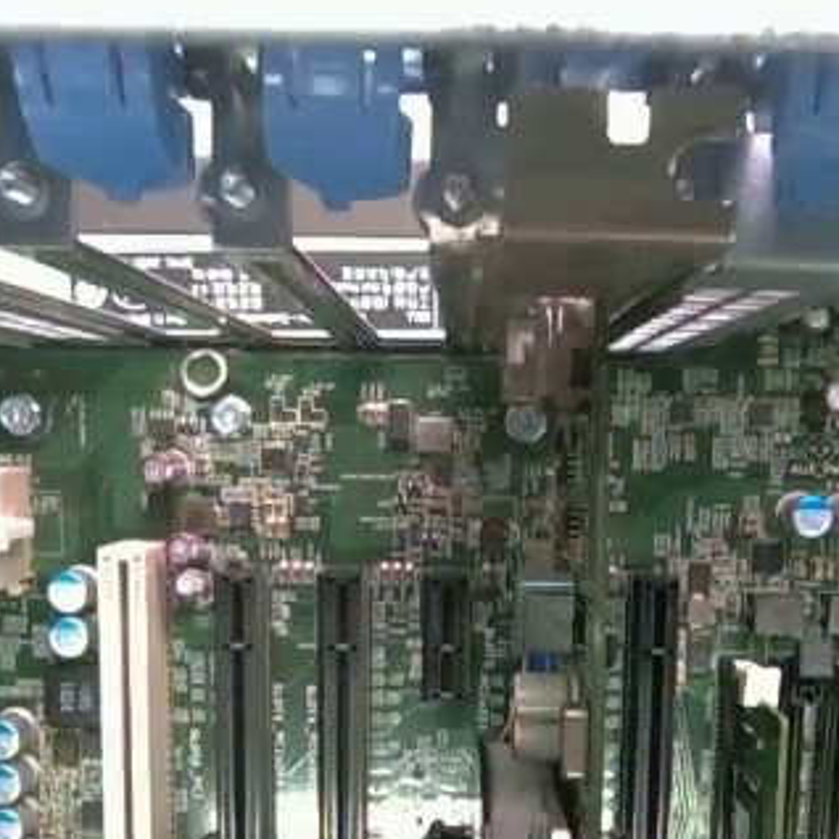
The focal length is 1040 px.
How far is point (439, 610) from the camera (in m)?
0.21
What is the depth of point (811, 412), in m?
0.21
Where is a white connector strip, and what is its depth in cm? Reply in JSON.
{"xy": [127, 565], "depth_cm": 19.7}
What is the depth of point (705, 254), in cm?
10.0
